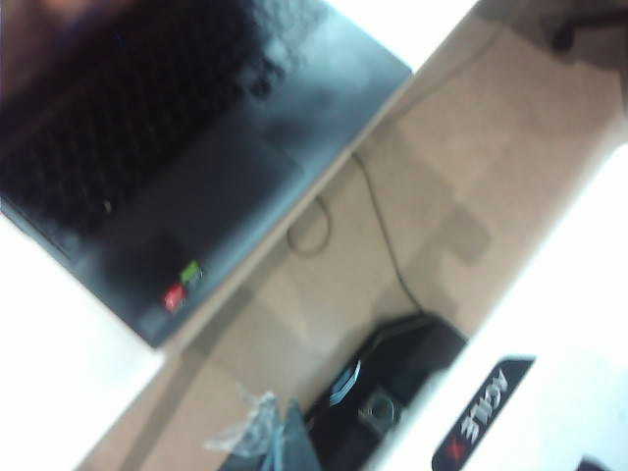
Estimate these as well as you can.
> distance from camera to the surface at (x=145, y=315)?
Roughly 36.1 cm
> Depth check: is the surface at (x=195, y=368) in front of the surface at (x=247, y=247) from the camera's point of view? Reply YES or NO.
NO
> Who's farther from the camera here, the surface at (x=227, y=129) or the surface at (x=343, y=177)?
The surface at (x=343, y=177)
